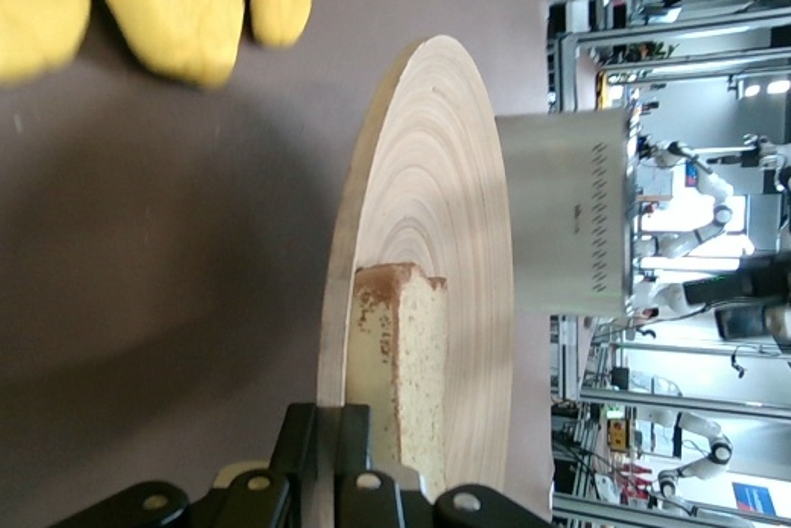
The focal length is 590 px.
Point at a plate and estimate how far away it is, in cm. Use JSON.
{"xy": [458, 172], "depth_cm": 31.3}
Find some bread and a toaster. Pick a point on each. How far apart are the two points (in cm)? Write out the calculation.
Bread: at (420, 355), depth ≈ 21.7 cm
Toaster: at (572, 219), depth ≈ 67.4 cm
Difference in the image plane ≈ 22.8 cm
Depth difference = 67.4 - 21.7 = 45.7 cm
Straight-line distance = √(difference in the image plane² + depth difference²) = √(22.8² + 45.7²) = 51.1 cm
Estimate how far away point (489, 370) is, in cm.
34.7
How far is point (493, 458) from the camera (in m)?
0.338
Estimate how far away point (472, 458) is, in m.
0.319
